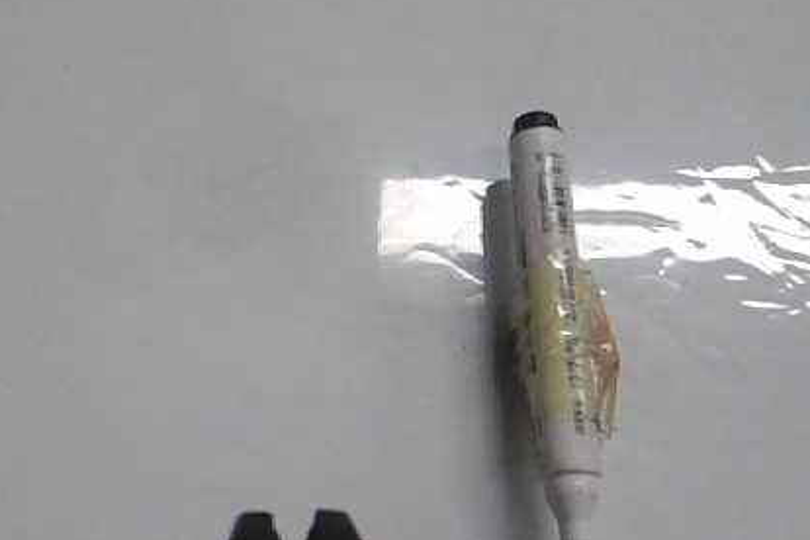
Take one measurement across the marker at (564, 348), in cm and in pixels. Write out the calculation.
Actual size ~ 10.7 cm
Endpoints: (514, 127), (598, 498)
Size in pixels = sqrt((598 - 514)**2 + (498 - 127)**2) = 380 px
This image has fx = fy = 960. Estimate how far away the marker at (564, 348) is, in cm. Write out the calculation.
Distance from the camera = focal length * actual size / size in pixels = 960 * 10.7 / 380 = 27.0 cm
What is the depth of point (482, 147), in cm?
30.2
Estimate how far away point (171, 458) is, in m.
0.266
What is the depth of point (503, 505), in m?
0.263
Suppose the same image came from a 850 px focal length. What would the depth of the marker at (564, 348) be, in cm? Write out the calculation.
Distance from the camera = focal length * actual size / size in pixels = 850 * 10.7 / 380 = 23.9 cm
